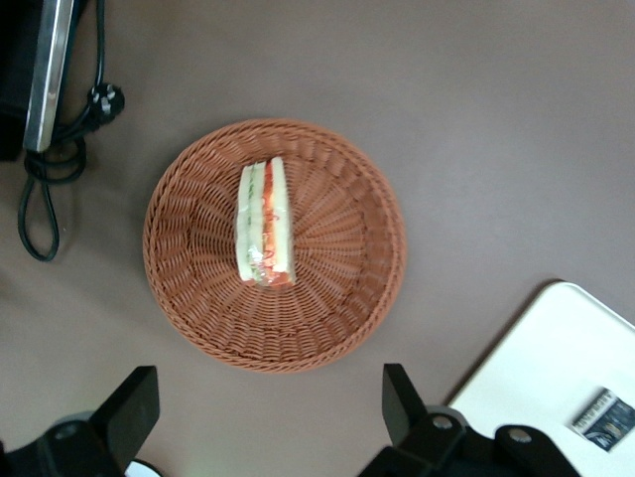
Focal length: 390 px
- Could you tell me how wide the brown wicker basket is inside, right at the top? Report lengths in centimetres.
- 27.4 centimeters
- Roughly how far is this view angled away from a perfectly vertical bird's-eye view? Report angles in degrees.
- 12°
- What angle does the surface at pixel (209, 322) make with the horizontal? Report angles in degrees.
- 53°
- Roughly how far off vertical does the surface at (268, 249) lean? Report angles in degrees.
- 52°
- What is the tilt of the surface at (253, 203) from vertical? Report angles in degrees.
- 38°
